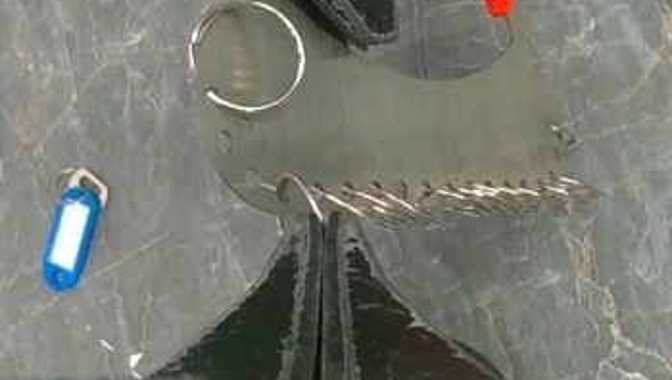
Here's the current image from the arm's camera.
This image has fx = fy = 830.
Q: Tell me how far into the scene the spot at pixel (x=47, y=91) sits, measured from the camera.
A: Roughly 403mm.
Q: Distance of the spot at pixel (x=154, y=93) relative to the spot at pixel (x=83, y=367)?
A: Roughly 125mm.
Q: The spot at pixel (x=438, y=242) or the spot at pixel (x=294, y=294): which one is farther away from the camera?
A: The spot at pixel (x=438, y=242).
Q: Pick the nearer of the spot at pixel (x=567, y=4) and the spot at pixel (x=83, y=367).
A: The spot at pixel (x=567, y=4).
